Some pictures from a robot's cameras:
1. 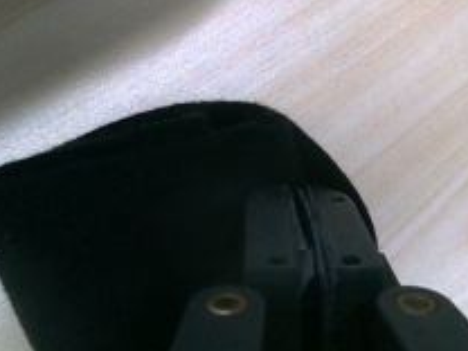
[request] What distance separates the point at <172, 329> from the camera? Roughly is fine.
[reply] The camera is separated from the point at <172, 329> by 10 centimeters.
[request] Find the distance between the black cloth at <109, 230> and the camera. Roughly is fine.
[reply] Relative to the camera, the black cloth at <109, 230> sits at a depth of 9 centimeters.
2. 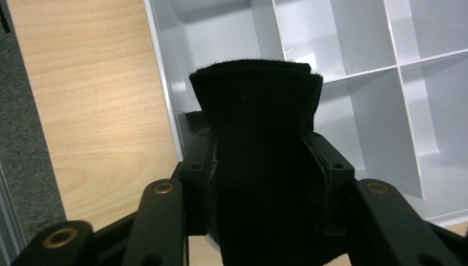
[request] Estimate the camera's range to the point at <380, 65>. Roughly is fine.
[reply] Relative to the camera, the point at <380, 65> sits at a depth of 14 centimeters.
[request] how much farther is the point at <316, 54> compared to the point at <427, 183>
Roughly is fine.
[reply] The camera's distance to the point at <316, 54> is greater than its distance to the point at <427, 183> by 3 centimeters.
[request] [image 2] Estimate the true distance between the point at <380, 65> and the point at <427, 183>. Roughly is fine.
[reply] Measured in 3D, the distance from the point at <380, 65> to the point at <427, 183> is 8 centimeters.
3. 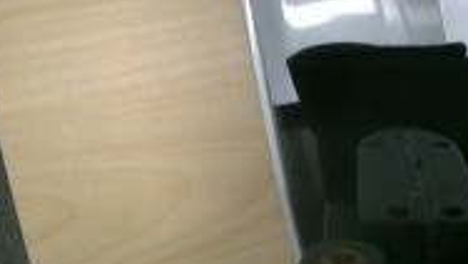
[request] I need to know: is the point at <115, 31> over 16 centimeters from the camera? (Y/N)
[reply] Y.
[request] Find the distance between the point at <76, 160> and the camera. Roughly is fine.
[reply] The point at <76, 160> appears at a camera distance of 24 centimeters.
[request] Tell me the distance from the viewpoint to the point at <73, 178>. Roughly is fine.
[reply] Seen from the camera, the point at <73, 178> lies at a depth of 24 centimeters.
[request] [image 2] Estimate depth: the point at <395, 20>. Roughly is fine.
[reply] Relative to the camera, the point at <395, 20> sits at a depth of 19 centimeters.
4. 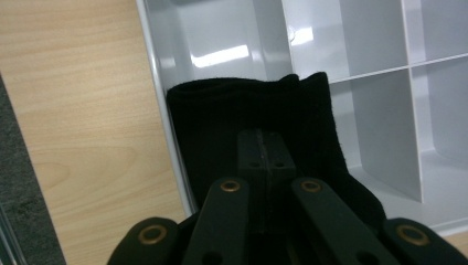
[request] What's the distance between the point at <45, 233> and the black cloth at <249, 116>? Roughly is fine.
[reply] Straight-line distance, the point at <45, 233> to the black cloth at <249, 116>: 103 centimeters.
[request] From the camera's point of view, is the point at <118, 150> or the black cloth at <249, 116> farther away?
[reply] In this photo, of the black cloth at <249, 116> and the point at <118, 150>, the more distant one is the point at <118, 150>.
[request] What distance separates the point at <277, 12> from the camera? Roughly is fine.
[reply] The distance from the camera to the point at <277, 12> comes out to 12 centimeters.
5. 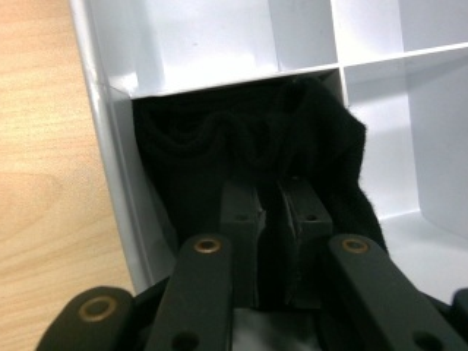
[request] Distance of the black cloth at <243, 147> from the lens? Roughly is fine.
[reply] The photo places the black cloth at <243, 147> at a depth of 8 centimeters.
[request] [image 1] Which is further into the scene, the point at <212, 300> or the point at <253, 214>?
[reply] Ranking the point at <212, 300> and the point at <253, 214> by depth, the farther comes out as the point at <253, 214>.
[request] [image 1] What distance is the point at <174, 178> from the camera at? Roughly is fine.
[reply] The photo places the point at <174, 178> at a depth of 10 centimeters.
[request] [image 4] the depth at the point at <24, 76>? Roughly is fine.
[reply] Measured from the camera, the point at <24, 76> is 16 centimeters away.
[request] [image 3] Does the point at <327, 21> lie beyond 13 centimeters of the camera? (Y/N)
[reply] Y.
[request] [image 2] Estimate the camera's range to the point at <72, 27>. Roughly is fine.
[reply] The point at <72, 27> is at a depth of 18 centimeters.
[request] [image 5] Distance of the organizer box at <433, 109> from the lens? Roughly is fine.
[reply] The depth of the organizer box at <433, 109> is 14 centimeters.
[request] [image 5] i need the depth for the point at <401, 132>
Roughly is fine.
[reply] The point at <401, 132> has a depth from the camera of 15 centimeters.
